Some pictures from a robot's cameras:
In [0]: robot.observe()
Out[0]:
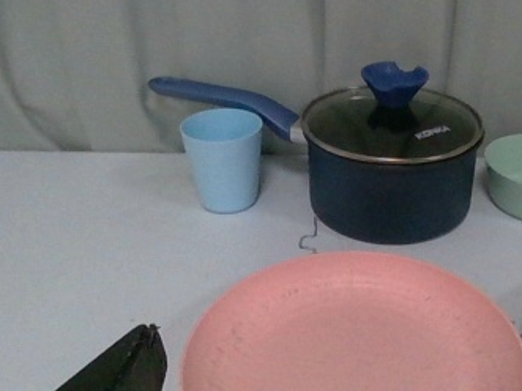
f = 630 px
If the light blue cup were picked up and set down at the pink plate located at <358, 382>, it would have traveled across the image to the right.
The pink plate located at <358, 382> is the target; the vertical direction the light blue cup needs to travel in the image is down.
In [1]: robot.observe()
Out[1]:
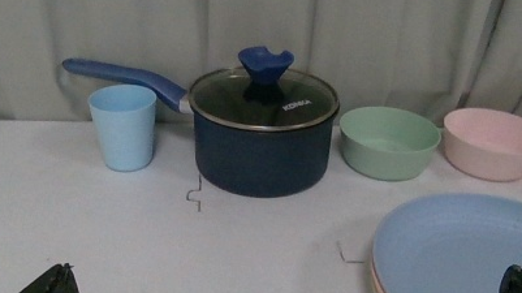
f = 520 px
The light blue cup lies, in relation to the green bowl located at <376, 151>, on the left side of it in the image.
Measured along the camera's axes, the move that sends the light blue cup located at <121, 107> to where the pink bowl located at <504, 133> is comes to 484 mm to the right, 28 mm down and 49 mm forward.
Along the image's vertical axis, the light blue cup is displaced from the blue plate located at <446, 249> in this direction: up.
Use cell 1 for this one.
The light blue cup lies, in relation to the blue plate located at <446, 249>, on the left side of it in the image.
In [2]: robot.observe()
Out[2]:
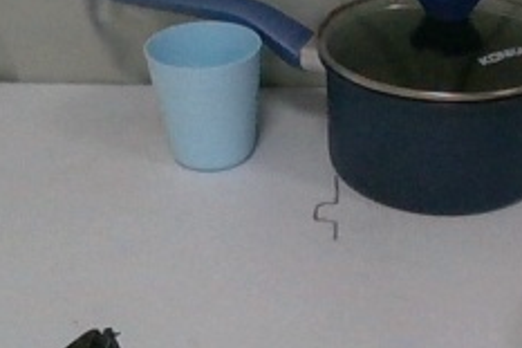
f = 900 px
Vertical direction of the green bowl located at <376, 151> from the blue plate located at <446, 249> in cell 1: up
